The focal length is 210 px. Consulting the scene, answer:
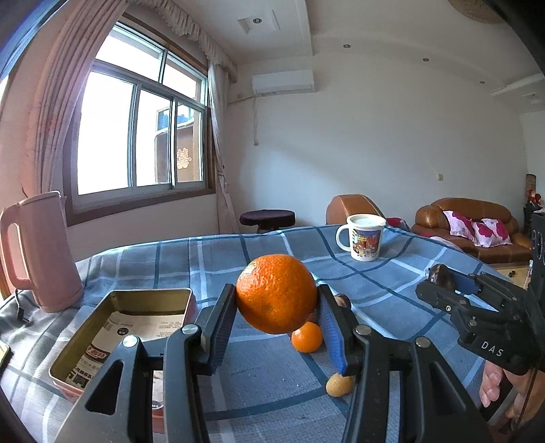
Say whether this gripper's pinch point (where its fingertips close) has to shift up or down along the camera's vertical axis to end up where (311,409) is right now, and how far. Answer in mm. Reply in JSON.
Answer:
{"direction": "down", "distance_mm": 122}

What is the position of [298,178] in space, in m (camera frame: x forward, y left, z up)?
(2.564, -0.304, 0.714)

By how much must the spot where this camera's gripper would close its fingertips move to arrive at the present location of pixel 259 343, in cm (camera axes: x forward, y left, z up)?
(10.2, 1.8, -9.8)

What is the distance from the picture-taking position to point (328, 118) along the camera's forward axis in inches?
89.70

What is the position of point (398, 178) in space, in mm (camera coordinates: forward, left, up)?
(2273, -1579, 725)

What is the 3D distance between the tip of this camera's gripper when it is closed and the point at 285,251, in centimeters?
37.1

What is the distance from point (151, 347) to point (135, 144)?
1695 millimetres

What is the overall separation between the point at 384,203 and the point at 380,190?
0.593 feet

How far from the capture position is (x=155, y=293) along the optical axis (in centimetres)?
26.9

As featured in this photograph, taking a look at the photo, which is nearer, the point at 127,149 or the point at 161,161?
the point at 127,149

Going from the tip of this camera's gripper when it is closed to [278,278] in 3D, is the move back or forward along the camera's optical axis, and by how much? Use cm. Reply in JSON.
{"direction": "back", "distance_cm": 2.8}

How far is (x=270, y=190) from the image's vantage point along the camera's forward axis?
8.777ft

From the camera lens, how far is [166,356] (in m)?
0.058

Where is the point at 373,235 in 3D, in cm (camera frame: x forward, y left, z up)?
(44.6, -22.8, -0.1)

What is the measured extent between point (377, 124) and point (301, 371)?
110.59 inches

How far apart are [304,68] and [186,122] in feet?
5.594

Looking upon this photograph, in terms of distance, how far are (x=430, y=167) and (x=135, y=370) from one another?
3.111m

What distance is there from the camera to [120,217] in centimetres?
111.7

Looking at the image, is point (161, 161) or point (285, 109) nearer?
point (161, 161)

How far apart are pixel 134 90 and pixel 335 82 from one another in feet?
7.641

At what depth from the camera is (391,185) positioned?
231.8 centimetres

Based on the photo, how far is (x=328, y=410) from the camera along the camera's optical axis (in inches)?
5.25

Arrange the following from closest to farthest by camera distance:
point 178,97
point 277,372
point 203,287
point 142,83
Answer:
point 277,372
point 203,287
point 142,83
point 178,97

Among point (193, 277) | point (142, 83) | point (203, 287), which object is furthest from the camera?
point (142, 83)

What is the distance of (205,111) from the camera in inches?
83.41

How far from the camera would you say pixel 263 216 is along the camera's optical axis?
2.262m

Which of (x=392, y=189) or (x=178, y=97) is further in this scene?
(x=392, y=189)
